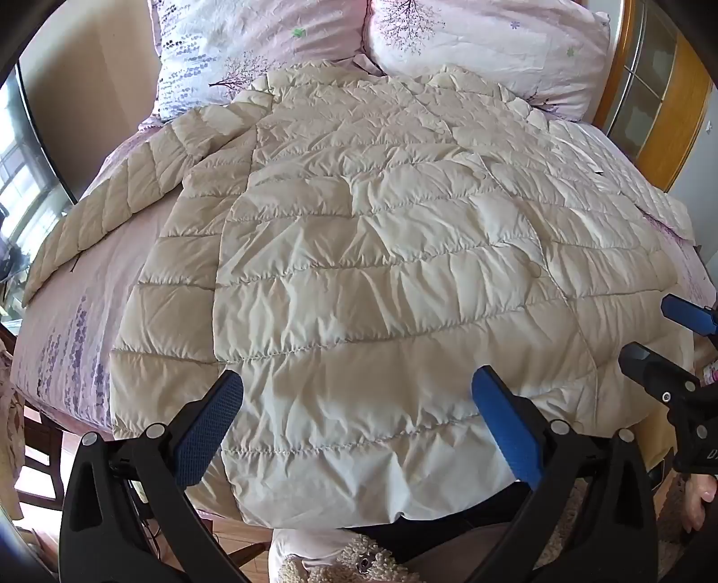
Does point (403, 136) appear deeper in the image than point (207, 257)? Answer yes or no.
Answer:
Yes
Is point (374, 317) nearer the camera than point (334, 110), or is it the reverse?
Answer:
Point (374, 317)
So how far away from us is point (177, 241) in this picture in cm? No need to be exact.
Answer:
17 centimetres
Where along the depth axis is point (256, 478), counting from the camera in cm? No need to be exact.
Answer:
10 centimetres
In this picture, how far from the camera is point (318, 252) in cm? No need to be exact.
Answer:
16 centimetres
